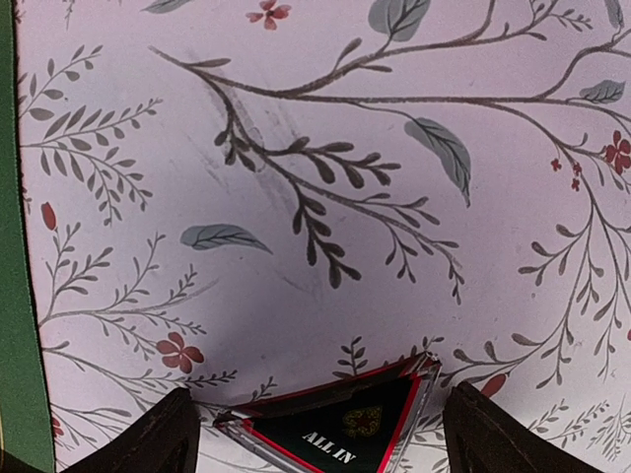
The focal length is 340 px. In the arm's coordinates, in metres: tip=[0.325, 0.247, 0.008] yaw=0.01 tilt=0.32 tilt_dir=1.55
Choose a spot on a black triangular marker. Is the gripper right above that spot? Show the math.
Black triangular marker: at (351, 424)
Where the gripper would land: (321, 406)
Offset right in the image ≈ 0.009 m
Offset up in the image ≈ -0.005 m
Image right, in the arm's axes = (cos(yaw), sin(yaw)) = (cos(0.01), sin(0.01)) = (1.000, 0.010)
Image up, in the arm's axes = (-sin(yaw), cos(yaw)) = (-0.010, 1.000)
Move = offset right · image right + offset up · image up = 0.009 · (1.000, 0.010) + (-0.005) · (-0.010, 1.000) = (0.009, -0.005) m
Goal = tip + move = (0.325, 0.247) + (0.009, -0.005) = (0.334, 0.242) m
Length of the move = √(0.009² + (-0.005)²) = 0.010 m
Lined up (within 0.02 m)? 0.010 < 0.02, so yes
